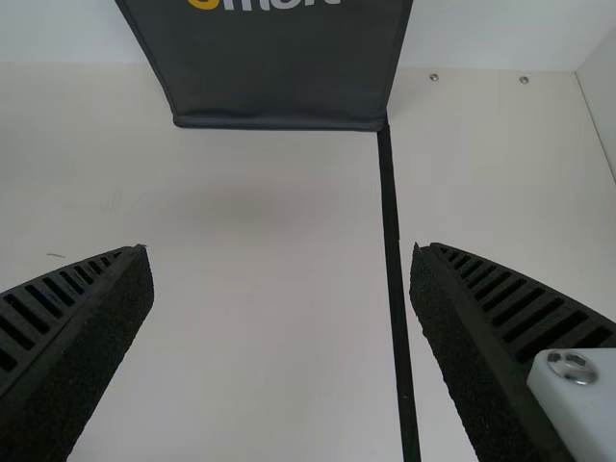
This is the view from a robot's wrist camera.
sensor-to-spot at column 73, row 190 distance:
19.4 inches
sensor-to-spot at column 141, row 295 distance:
4.2 inches
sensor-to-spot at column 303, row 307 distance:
17.1 inches
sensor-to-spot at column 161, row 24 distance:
15.4 inches
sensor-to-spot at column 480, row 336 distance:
3.0 inches
